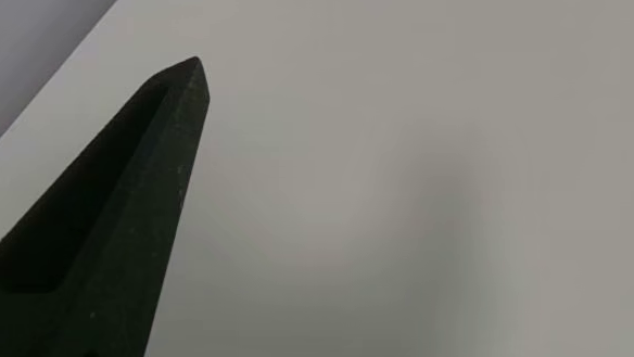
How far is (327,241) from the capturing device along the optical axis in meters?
0.234

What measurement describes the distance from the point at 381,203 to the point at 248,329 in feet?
0.191

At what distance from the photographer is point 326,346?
0.219 meters

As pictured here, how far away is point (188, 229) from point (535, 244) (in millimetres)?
115

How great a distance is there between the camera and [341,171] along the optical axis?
0.807 feet

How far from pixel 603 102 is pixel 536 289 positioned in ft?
0.255

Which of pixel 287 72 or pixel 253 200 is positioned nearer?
pixel 253 200

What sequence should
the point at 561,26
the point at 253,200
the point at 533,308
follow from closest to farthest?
the point at 533,308, the point at 253,200, the point at 561,26

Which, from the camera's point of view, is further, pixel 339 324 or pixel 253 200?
pixel 253 200

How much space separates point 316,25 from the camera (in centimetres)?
27.7

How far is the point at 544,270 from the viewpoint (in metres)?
0.221

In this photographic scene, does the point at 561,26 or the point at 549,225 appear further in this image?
the point at 561,26

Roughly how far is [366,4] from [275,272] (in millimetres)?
116

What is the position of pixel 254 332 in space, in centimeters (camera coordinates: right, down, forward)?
(-1.8, 4.6, 22.4)

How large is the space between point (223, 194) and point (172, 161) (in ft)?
0.464

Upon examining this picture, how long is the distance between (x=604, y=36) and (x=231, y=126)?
0.148 metres

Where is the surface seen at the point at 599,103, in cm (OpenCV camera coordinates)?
(10.5, -2.7, 24.7)

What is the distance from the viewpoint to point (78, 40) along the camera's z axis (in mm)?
308

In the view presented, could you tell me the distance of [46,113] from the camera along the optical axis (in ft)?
0.888

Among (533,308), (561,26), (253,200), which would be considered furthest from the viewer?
(561,26)

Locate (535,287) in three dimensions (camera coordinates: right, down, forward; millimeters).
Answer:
(69, 34, 219)

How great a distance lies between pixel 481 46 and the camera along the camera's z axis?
0.265 meters

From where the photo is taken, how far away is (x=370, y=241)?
0.764 ft
